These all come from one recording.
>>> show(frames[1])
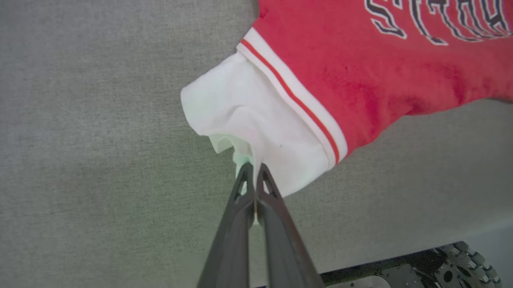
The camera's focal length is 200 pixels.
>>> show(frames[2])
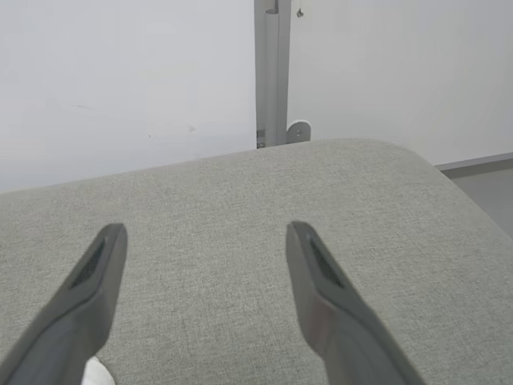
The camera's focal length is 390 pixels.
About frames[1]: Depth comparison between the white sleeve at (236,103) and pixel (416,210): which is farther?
Probably pixel (416,210).
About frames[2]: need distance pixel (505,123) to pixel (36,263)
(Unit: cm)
About 86.4 cm, straight-line.
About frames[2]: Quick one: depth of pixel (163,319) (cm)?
Around 27.1 cm.
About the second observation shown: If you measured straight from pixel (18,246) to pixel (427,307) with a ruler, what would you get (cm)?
It's about 32.3 cm.
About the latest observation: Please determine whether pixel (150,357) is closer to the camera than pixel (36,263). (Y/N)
Y
